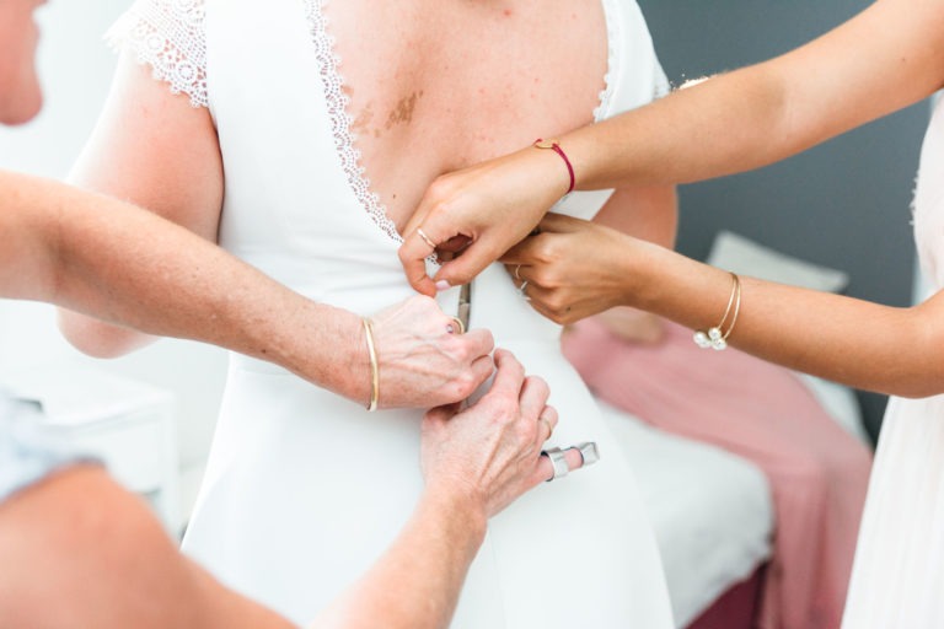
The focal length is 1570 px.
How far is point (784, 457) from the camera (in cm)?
276.6
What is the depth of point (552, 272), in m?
1.23
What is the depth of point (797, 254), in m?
3.44
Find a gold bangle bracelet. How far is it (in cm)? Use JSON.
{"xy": [373, 365], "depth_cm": 113.0}
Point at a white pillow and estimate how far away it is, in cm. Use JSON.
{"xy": [772, 264], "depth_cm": 334.6}
